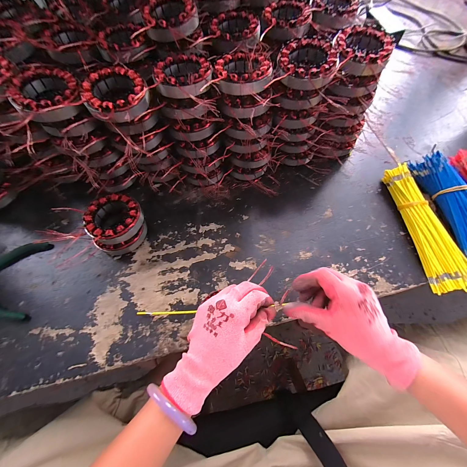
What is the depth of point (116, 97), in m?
0.294
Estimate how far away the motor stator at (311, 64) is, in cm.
33.1
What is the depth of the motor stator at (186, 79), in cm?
32.5
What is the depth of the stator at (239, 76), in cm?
32.8
